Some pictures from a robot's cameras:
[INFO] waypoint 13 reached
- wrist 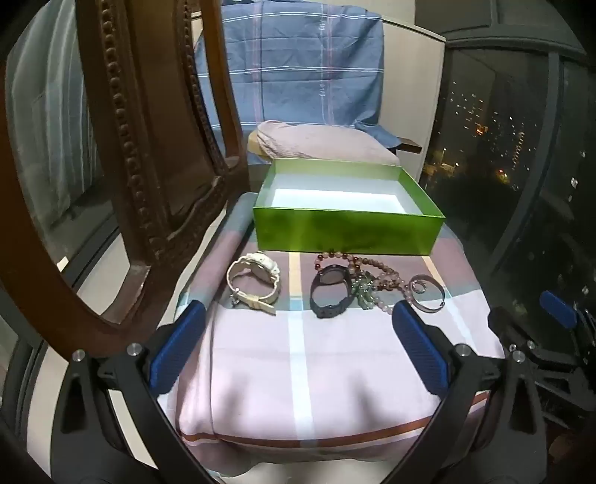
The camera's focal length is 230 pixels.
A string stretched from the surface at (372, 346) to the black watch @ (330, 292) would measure 8.7 cm.
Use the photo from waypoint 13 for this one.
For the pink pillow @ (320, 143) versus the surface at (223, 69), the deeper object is the pink pillow @ (320, 143).
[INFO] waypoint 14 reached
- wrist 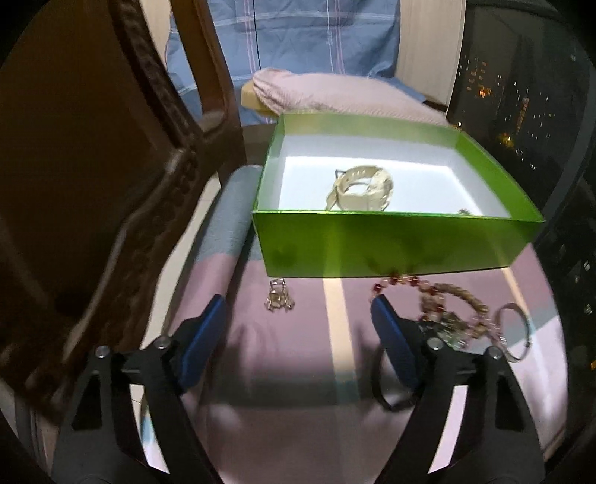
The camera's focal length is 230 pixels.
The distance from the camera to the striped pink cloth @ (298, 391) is 12.5 cm.
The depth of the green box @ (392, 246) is 15.3 cm.
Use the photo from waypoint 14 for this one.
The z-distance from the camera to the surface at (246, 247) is 20.3 cm.
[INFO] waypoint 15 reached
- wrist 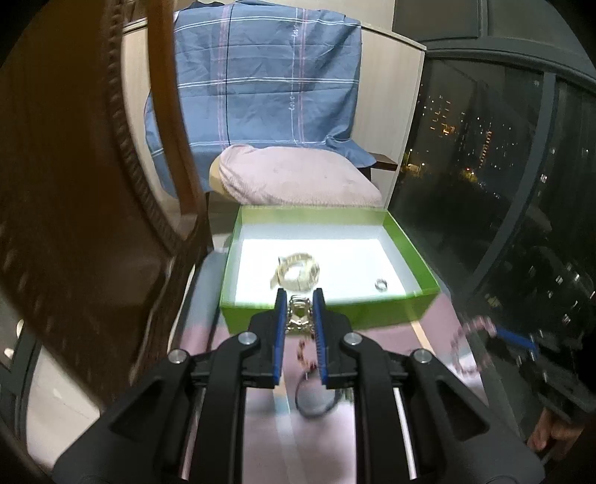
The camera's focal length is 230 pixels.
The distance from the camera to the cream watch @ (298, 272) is 34.3 cm.
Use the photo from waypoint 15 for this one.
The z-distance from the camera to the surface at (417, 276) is 30.8 cm.
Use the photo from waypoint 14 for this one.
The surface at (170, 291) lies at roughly 13.7 cm from the camera.
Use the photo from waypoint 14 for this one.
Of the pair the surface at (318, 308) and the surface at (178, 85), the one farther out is the surface at (178, 85).
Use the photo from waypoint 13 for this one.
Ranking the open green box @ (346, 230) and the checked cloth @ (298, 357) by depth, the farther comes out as the open green box.
